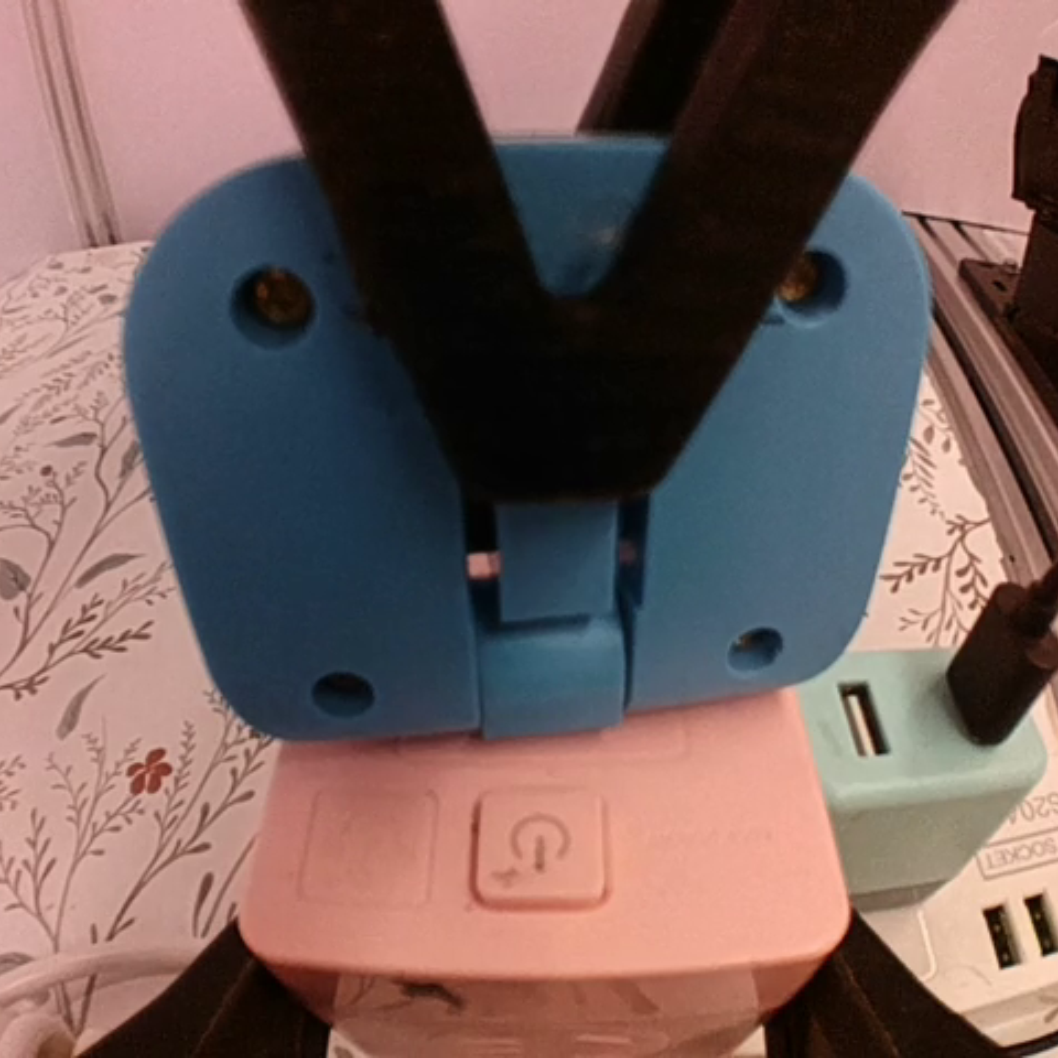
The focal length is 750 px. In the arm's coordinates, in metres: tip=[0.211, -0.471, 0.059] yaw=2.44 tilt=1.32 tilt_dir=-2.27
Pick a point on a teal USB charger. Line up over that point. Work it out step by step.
Teal USB charger: pixel (918, 794)
Going straight down, the gripper lands at: (544, 906)
Error right in the picture ≈ 0.047 m
Error up in the picture ≈ 0.003 m
Picture right, in the arm's axes = (cos(yaw), sin(yaw)) = (cos(2.44), sin(2.44)) = (-0.764, 0.645)
Picture up, in the arm's axes = (-sin(yaw), cos(yaw)) = (-0.645, -0.764)
Move = error right · picture right + error up · picture up = 0.047 · (-0.764, 0.645) + 0.003 · (-0.645, -0.764) = (-0.038, 0.028) m
New position = tip + move = (0.211, -0.471) + (-0.038, 0.028) = (0.173, -0.443) m
Distance to move = √((-0.038)² + 0.028²) = 0.047 m
Lined up to begin with (within 0.02 m)? 0.047 ≥ 0.02, so no
